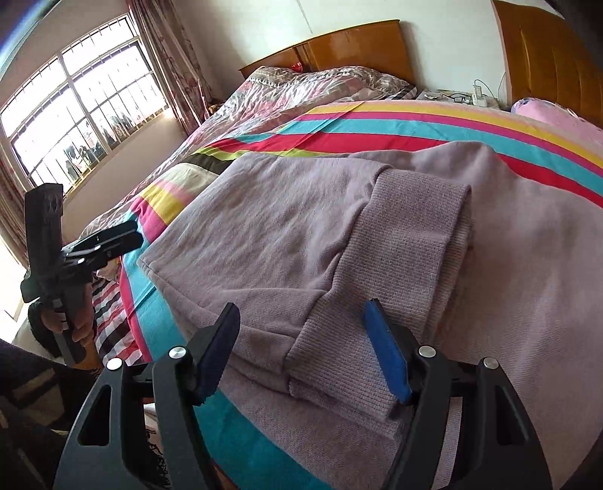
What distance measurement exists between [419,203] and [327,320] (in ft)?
0.290

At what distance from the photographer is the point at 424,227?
0.398ft

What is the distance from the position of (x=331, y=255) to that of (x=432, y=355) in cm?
9.1

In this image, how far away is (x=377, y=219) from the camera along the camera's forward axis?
0.140m

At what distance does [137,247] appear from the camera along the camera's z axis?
0.186m

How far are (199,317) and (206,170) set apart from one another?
347 mm

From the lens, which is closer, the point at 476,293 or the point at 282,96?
the point at 476,293

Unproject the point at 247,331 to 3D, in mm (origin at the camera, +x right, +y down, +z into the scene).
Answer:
(-33, 48, 128)

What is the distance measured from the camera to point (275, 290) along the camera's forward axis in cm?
14.3

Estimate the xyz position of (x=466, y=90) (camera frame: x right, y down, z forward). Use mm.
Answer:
(974, -953, 880)

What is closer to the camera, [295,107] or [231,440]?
[231,440]

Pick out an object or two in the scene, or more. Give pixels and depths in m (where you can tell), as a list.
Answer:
- barred window (75, 113)
- ribbed cuffs (400, 271): 0.117 m

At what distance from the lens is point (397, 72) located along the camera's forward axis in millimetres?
1048

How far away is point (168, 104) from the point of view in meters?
1.642

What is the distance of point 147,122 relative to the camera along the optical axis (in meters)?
1.637

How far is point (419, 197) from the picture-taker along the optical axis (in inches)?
5.05

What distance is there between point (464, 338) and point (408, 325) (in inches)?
1.51

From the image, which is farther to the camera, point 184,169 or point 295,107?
point 295,107
